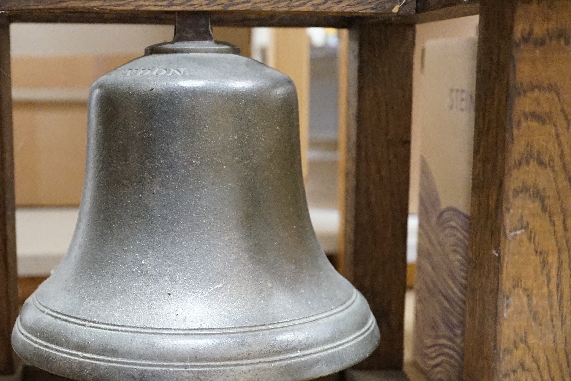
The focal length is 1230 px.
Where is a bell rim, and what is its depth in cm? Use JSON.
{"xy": [204, 371], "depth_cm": 79.9}
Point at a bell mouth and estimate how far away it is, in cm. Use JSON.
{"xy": [195, 348], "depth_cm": 80.0}
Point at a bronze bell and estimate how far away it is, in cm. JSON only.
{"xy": [195, 237], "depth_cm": 83.3}
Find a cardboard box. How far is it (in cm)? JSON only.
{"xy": [444, 208], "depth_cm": 112.7}
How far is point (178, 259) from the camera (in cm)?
83.0
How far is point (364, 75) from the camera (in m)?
1.041
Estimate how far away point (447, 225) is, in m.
1.117
